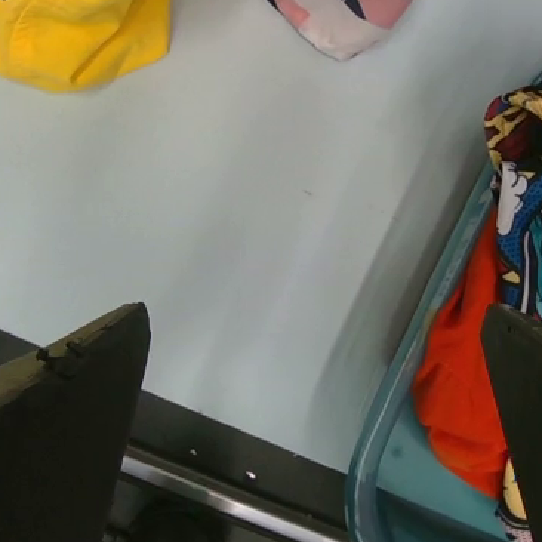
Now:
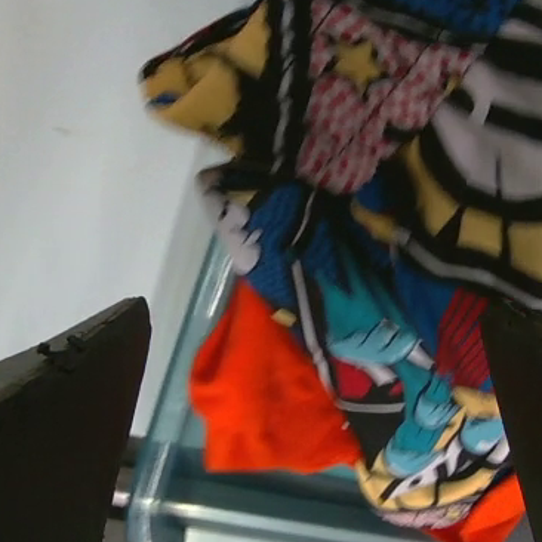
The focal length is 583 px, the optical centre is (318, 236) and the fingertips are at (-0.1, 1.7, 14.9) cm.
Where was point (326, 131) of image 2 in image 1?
out of view
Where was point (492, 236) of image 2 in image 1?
out of view
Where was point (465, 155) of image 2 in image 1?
out of view
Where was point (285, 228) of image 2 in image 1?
[538, 202]
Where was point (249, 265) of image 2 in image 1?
[506, 231]
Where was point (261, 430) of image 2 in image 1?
[473, 382]
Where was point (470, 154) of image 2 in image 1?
out of view
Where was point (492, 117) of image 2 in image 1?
out of view
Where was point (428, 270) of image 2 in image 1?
out of view
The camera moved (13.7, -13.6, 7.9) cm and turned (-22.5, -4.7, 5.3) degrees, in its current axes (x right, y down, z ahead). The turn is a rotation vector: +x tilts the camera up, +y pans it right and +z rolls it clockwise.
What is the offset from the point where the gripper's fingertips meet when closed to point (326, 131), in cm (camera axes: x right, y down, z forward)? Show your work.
Match in image 1: out of view, so can't triangulate
Depth ≈ 13.2 cm
Right of the camera = (x - centre x) × depth / focal length = (326 - 318) × 13.2 / 583 = 0.2 cm
Down from the camera = (y - centre y) × depth / focal length = (131 - 236) × 13.2 / 583 = -2.4 cm
From the fingertips = (right, down, depth) - fingertips = (0.2, -2.4, 13.2) - (-0.1, 1.7, 14.9) = (0.3, -4.1, -1.7) cm
If I closed now, would that point be between the fingertips? no
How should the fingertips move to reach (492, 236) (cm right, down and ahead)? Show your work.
Match in image 1: out of view, so can't triangulate
Depth ≈ 14.7 cm
Right of the camera = (x - centre x) × depth / focal length = (492 - 318) × 14.7 / 583 = 4.4 cm
Down from the camera = (y - centre y) × depth / focal length = (236 - 236) × 14.7 / 583 = 0.0 cm
From the fingertips = (right, down, depth) - fingertips = (4.4, 0.0, 14.7) - (-0.1, 1.7, 14.9) = (4.5, -1.7, -0.2) cm
If I closed now, would that point be between the fingertips? maybe
